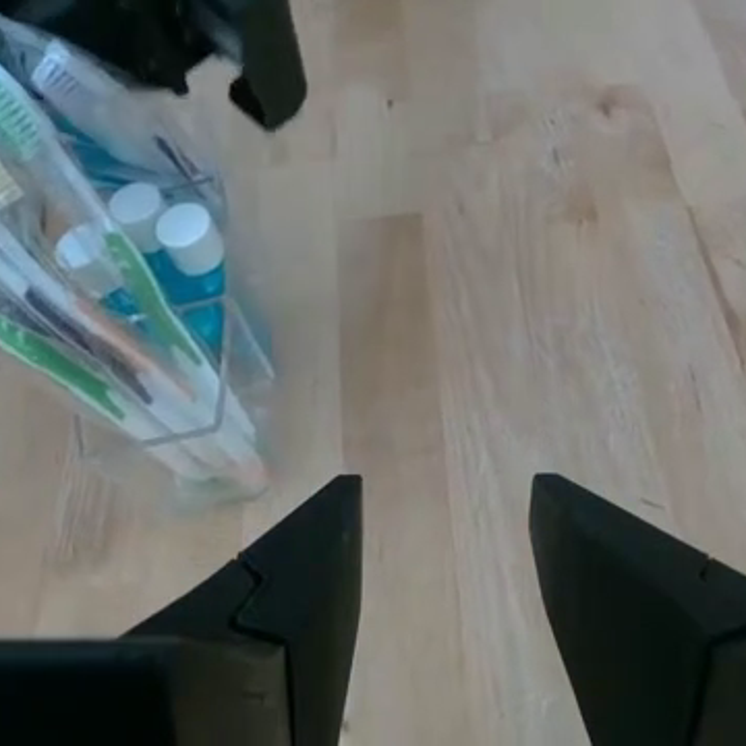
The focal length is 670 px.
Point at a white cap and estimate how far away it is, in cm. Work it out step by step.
Position in the image: (189, 235)
Edge pixels: (174, 206), (204, 272)
Size in the image = √((204 - 174)² + (272 - 206)²) = 72 px
True size ≈ 2.9 cm
Depth = focal length × true size / size in the image = 670 × 2.9 / 72 = 27.0 cm
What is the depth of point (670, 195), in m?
0.356
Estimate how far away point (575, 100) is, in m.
0.399
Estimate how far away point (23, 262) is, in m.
0.217
